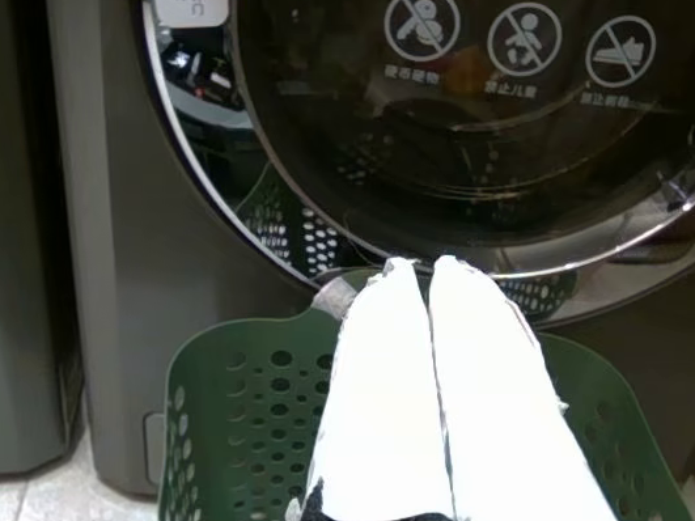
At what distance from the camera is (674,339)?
79.8cm

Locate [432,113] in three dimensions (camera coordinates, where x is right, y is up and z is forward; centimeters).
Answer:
(6.4, 11.0, 65.1)

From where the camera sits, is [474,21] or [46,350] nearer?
[474,21]

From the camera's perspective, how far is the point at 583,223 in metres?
0.710

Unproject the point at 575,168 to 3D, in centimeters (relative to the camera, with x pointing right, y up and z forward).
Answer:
(18.1, 7.3, 68.5)

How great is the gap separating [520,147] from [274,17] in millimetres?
212

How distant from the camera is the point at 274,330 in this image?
71.9 centimetres

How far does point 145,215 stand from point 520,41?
319mm

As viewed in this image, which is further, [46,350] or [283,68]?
[46,350]

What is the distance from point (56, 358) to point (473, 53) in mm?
509

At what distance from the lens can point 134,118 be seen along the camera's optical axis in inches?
25.47

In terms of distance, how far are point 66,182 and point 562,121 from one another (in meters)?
0.397

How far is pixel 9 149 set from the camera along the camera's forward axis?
0.699m

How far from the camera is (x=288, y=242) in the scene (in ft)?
2.282

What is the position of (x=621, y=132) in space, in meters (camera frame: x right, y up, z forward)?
(0.212, 0.098, 0.670)

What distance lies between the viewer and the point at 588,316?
751mm

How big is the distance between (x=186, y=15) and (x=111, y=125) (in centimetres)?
11.1

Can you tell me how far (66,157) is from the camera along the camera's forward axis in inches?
27.06

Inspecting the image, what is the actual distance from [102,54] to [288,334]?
0.865 ft

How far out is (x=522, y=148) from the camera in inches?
26.42

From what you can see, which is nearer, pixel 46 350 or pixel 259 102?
pixel 259 102
